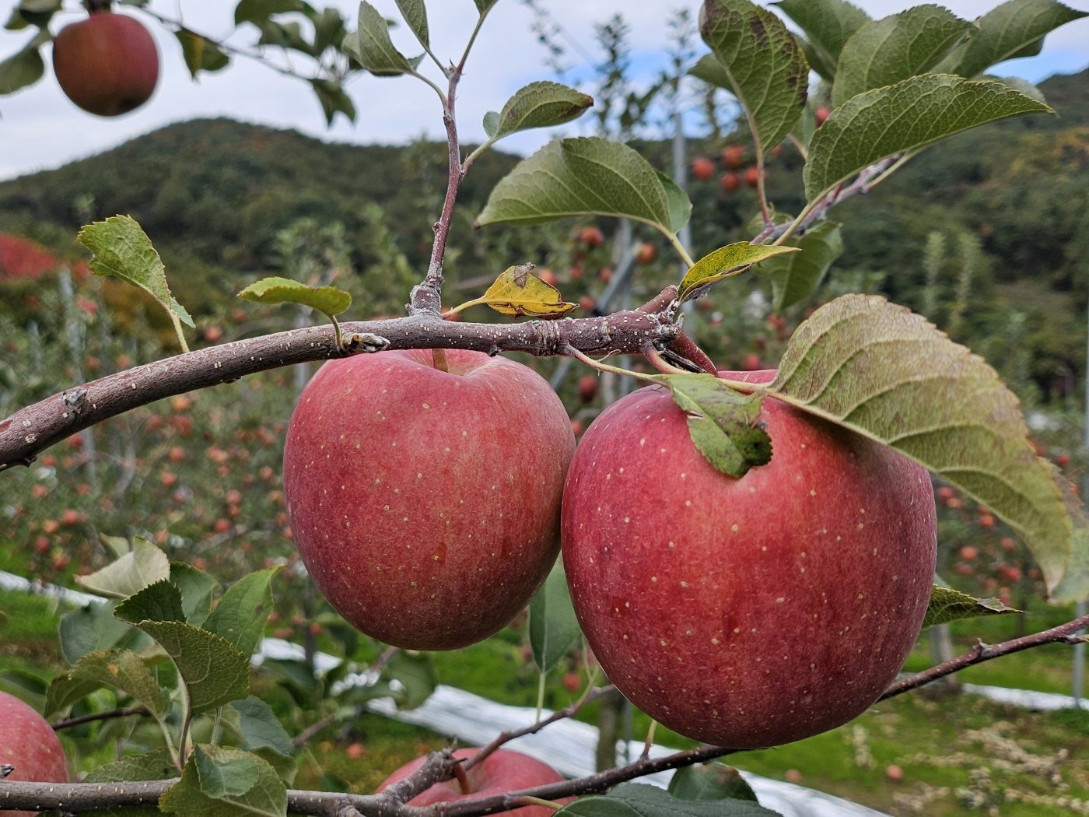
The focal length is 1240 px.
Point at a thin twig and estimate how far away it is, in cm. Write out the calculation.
Location: (536, 726)
Endpoints: (465, 762), (613, 686)
Size in the image = sqrt((613 - 465)**2 + (762 - 686)**2) = 166 px
Physical size ~ 5.6 cm
Depth = focal length * physical size / size in the image = 1240 * 5.6 / 166 = 41.8 cm
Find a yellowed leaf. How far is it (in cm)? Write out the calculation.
Location: (523, 296)
Endpoints: (452, 310), (575, 304)
Size in the image = sqrt((575 - 452)**2 + (310 - 304)**2) = 123 px
Physical size ~ 3.3 cm
Depth = focal length * physical size / size in the image = 1240 * 3.3 / 123 = 33.3 cm
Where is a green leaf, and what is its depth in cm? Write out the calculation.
Location: (928, 411)
Endpoints: (810, 319), (1069, 522)
Size in the image = sqrt((1069 - 810)**2 + (522 - 319)**2) = 329 px
Physical size ~ 7.0 cm
Depth = focal length * physical size / size in the image = 1240 * 7.0 / 329 = 26.4 cm
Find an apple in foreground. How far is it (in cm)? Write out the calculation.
Location: (745, 569)
Endpoints: (565, 514), (922, 622)
Size in the image = sqrt((922 - 565)**2 + (622 - 514)**2) = 373 px
Physical size ~ 8.9 cm
Depth = focal length * physical size / size in the image = 1240 * 8.9 / 373 = 29.6 cm
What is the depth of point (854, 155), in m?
0.342
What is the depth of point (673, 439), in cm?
30.0
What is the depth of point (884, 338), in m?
0.270
